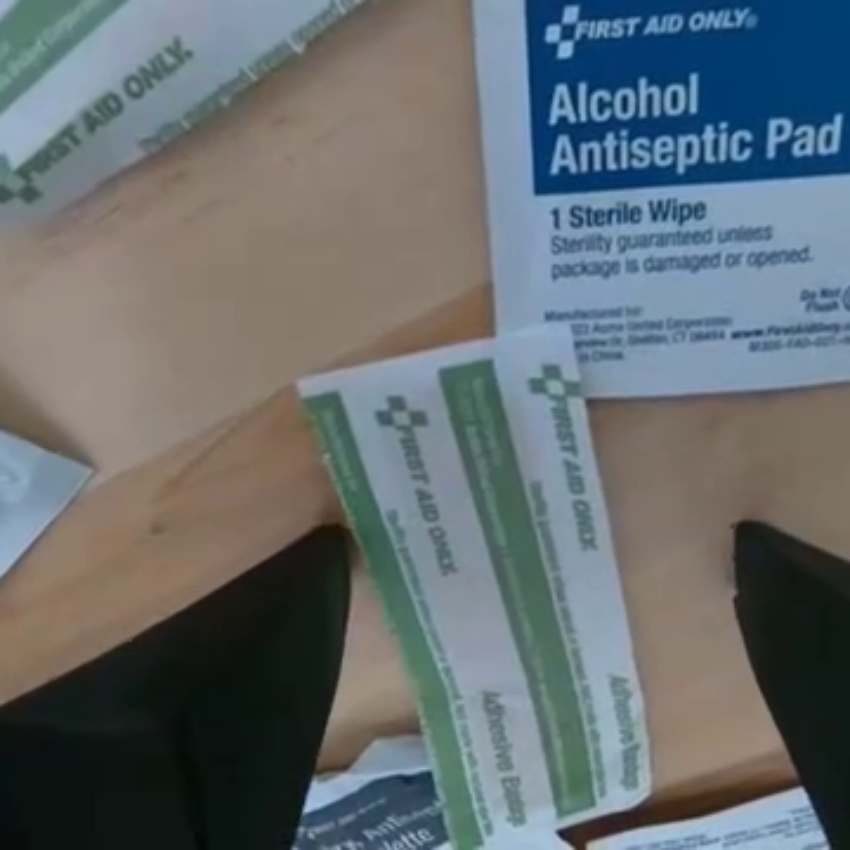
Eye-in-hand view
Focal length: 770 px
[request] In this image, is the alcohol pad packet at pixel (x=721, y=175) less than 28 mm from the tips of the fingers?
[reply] nope
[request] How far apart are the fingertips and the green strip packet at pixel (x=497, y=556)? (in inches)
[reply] The fingertips are 0.3 in from the green strip packet at pixel (x=497, y=556).
